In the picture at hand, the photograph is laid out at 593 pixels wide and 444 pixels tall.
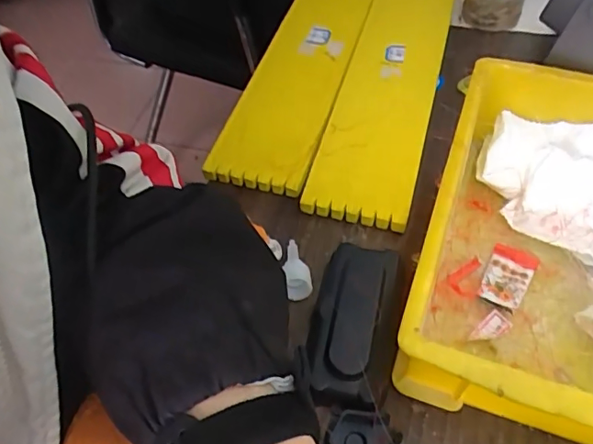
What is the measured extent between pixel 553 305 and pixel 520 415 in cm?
7.6

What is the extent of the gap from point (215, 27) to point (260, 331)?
0.663 metres

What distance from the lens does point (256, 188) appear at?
1.325 ft

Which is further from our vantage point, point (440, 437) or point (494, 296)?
point (494, 296)

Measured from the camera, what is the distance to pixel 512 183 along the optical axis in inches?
14.57

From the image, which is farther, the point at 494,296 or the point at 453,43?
the point at 453,43

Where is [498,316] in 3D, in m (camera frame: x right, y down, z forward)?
(0.130, 0.060, 0.327)

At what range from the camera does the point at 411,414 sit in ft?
0.982

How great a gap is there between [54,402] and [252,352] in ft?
0.403

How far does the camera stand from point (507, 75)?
14.61 inches

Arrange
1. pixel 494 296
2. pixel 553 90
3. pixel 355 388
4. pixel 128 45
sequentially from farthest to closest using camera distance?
1. pixel 128 45
2. pixel 553 90
3. pixel 494 296
4. pixel 355 388

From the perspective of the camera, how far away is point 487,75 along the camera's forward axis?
1.227 feet

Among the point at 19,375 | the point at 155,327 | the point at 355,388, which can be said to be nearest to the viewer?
the point at 155,327

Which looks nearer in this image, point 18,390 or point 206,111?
point 18,390

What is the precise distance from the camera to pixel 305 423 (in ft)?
0.701

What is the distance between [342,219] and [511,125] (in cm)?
14.6

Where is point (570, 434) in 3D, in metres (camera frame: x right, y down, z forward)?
(0.153, 0.119, 0.286)

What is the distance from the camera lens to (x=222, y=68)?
2.858 feet

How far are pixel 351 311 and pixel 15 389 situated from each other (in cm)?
18.6

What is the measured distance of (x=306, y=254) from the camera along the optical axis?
36.8 cm

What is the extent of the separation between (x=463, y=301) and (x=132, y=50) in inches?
35.34

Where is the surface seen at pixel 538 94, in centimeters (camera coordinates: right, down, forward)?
(17.8, -9.4, 37.5)

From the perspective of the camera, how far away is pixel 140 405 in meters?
0.214
